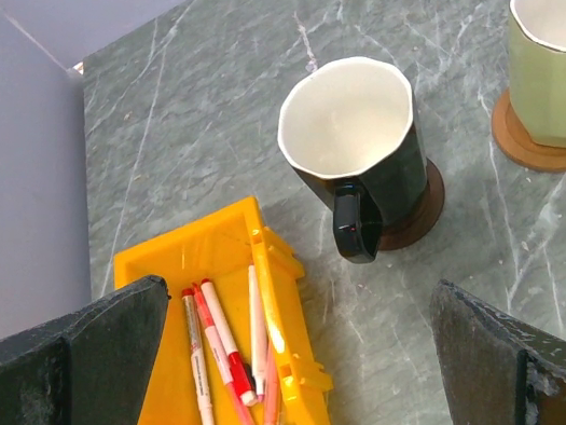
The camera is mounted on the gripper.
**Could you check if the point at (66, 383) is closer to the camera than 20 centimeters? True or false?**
True.

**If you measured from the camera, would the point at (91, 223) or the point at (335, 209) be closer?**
point at (335, 209)

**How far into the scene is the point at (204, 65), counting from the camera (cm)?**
53.2

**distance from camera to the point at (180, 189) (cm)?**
46.7

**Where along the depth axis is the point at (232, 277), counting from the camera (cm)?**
39.4

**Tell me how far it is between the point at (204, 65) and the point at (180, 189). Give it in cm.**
15.6

